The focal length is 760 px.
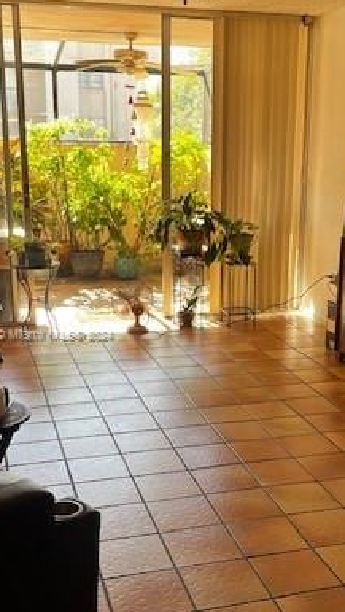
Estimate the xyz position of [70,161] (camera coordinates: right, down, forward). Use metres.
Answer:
(-1.00, -1.43, 7.67)

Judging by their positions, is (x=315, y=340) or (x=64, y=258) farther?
(x=64, y=258)

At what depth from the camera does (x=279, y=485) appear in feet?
10.7

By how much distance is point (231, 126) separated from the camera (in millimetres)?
6072

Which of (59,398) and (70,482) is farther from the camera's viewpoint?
(59,398)

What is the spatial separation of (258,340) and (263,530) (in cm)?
281

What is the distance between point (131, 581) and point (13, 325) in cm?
375

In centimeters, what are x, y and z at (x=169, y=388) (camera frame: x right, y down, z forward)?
(-2, 49, 455)

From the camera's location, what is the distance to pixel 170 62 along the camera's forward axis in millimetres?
6096

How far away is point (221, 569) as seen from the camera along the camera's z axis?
2.63m

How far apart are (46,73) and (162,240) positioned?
3.07 metres

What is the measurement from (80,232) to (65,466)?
15.5 ft

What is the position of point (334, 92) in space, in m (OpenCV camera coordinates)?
(1.23, -1.61, 5.77)

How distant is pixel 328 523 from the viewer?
115 inches

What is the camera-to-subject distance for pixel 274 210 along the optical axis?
6.32 m

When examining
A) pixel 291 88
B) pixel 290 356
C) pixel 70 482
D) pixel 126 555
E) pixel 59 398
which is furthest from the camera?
pixel 291 88

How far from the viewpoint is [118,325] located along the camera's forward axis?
6250 millimetres

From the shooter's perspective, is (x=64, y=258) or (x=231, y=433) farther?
(x=64, y=258)

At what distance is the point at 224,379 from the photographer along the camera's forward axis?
4.73m

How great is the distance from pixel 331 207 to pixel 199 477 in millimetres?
3182

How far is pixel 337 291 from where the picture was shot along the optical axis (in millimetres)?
5092

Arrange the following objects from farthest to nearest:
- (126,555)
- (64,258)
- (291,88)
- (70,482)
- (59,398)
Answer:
(64,258), (291,88), (59,398), (70,482), (126,555)

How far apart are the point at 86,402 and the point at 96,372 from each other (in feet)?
1.98
